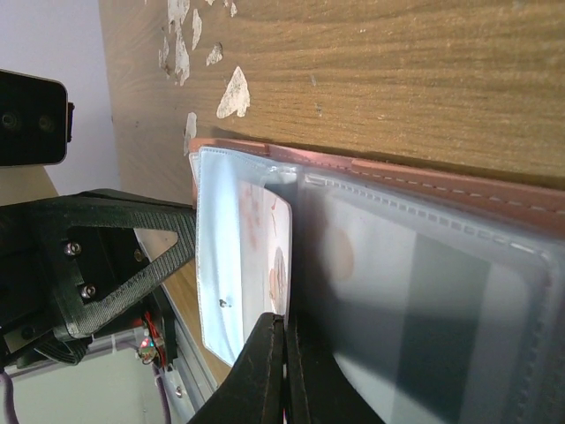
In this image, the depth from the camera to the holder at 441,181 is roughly 62 millimetres.
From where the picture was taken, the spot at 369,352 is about 81 millimetres away.
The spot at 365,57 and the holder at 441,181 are 32 millimetres apart.
